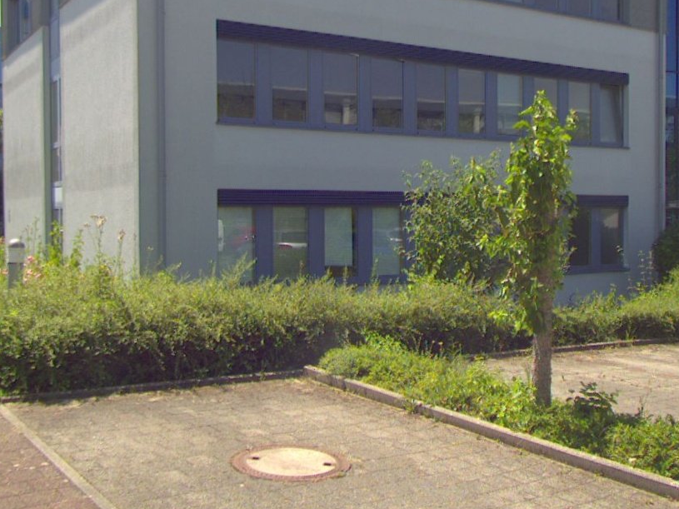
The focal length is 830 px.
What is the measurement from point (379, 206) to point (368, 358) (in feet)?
36.6

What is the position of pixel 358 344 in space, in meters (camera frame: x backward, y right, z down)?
(-8.02, 0.18, 0.83)

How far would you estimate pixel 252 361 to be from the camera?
25.9ft

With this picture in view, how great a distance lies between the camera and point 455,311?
30.7ft

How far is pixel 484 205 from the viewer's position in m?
5.86

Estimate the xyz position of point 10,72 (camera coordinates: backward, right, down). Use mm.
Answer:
(-25099, -10169, -5395)

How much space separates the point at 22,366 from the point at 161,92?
945 centimetres

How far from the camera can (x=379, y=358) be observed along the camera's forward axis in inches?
291

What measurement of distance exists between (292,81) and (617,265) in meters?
10.7

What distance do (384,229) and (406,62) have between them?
12.0 ft

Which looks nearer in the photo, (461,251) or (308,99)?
(461,251)

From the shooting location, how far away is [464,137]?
63.5ft

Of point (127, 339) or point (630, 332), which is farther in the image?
point (630, 332)

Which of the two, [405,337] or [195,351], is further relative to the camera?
[405,337]

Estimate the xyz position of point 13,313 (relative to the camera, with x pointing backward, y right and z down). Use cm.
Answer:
(-673, -267, 47)

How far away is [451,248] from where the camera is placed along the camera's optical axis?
12013 mm

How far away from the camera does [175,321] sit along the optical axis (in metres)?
7.51

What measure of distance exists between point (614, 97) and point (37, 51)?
1562 cm

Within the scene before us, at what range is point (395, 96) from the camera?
60.9 ft

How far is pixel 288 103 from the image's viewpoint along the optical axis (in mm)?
17173

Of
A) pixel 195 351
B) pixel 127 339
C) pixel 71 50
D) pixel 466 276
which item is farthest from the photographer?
pixel 71 50

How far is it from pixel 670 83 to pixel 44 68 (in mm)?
17151

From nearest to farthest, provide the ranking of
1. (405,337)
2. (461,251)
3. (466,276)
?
(405,337) → (466,276) → (461,251)
